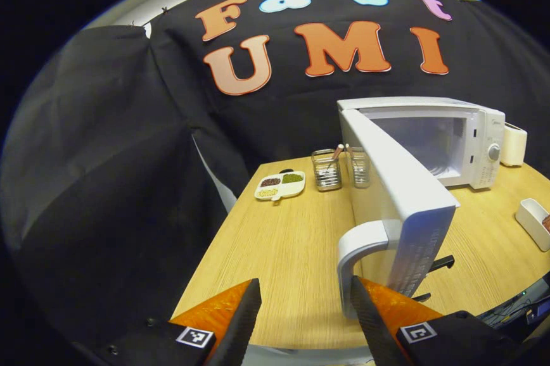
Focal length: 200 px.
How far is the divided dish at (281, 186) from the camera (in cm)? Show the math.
Physical span ≈ 17.3 cm
Opposite edges: (254, 192), (305, 179)
Apparent span = √((305 - 254)² + (192 - 179)²) = 53 px
Distance from the camera = focal length · physical span / apparent span = 200 · 17.3 / 53 = 65.3 cm
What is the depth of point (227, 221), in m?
0.543
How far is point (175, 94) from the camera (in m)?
0.736
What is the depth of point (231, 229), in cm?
50.5
